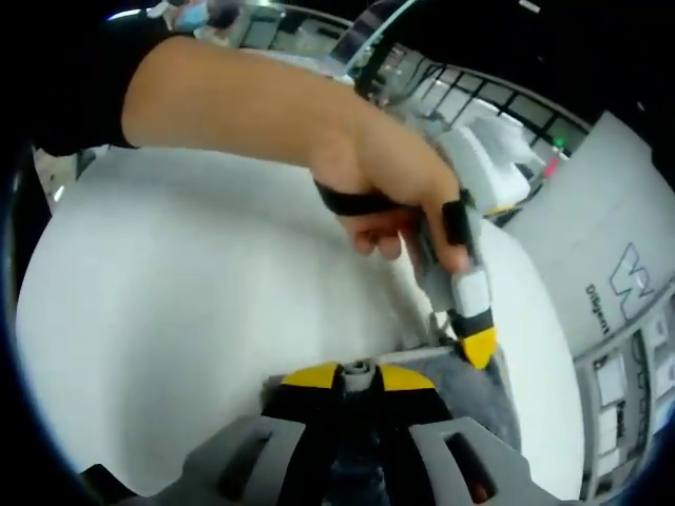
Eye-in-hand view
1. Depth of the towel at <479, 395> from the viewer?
~4.9 in
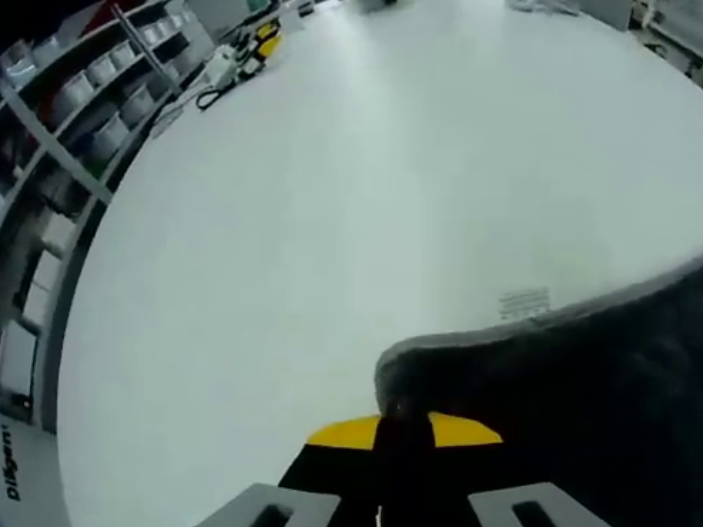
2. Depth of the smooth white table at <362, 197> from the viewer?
~8.1 in
